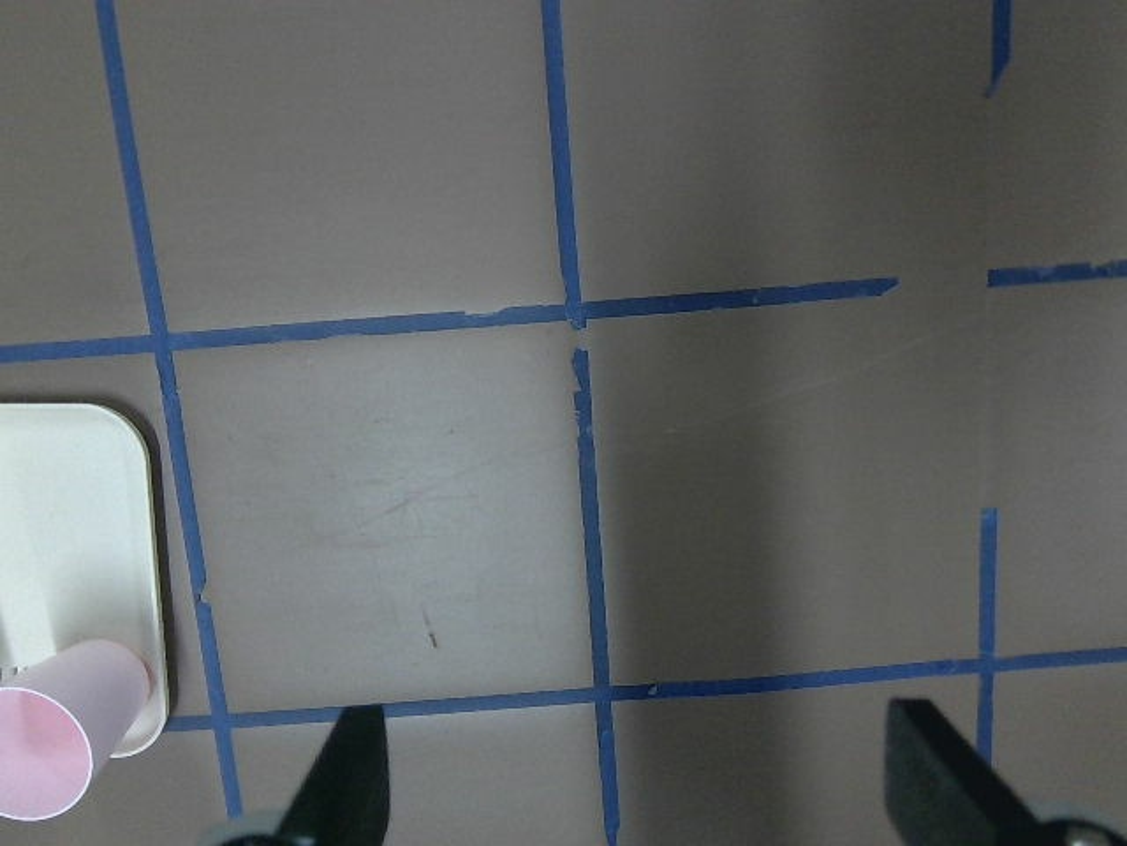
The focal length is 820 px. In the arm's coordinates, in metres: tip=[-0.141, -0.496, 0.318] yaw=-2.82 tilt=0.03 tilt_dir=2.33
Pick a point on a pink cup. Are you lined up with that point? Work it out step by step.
Pink cup: pixel (67, 709)
Spot straight below the gripper: (586, 446)
Gap right in the picture ≈ -0.273 m
Gap up in the picture ≈ -0.119 m
Picture right, in the arm's axes = (cos(yaw), sin(yaw)) = (cos(-2.82), sin(-2.82)) = (-0.949, -0.316)
Picture up, in the arm's axes = (-sin(yaw), cos(yaw)) = (0.316, -0.949)
Move = gap right × picture right + gap up × picture up = -0.273 × (-0.949, -0.316) + (-0.119) × (0.316, -0.949) = (0.221, 0.199) m
New position = tip + move = (-0.141, -0.496) + (0.221, 0.199) = (0.080, -0.297) m
Distance to move = √(0.221² + 0.199²) = 0.297 m
Lined up (within 0.02 m)? 0.297 ≥ 0.02, so no
